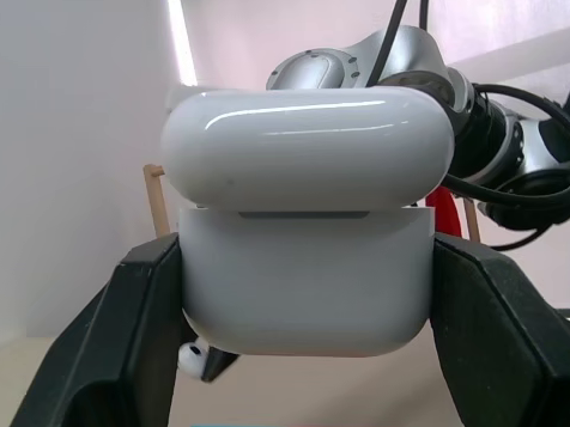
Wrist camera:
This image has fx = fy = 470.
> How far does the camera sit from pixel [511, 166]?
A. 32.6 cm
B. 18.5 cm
A
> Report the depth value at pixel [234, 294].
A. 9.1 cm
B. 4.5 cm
A
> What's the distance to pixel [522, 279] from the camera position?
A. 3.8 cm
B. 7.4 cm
B
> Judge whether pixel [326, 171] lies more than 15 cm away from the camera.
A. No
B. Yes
A
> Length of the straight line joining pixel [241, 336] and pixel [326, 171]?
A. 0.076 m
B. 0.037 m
B
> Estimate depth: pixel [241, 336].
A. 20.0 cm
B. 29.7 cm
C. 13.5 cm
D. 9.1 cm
D
